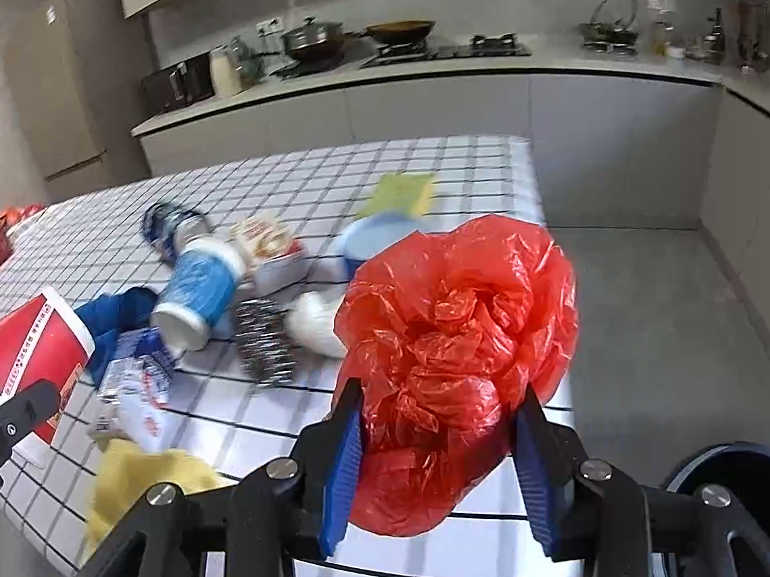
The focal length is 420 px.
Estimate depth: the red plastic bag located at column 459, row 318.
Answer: 4.0 inches or so.
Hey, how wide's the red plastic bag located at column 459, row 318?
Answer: It measures about 2.4 inches.
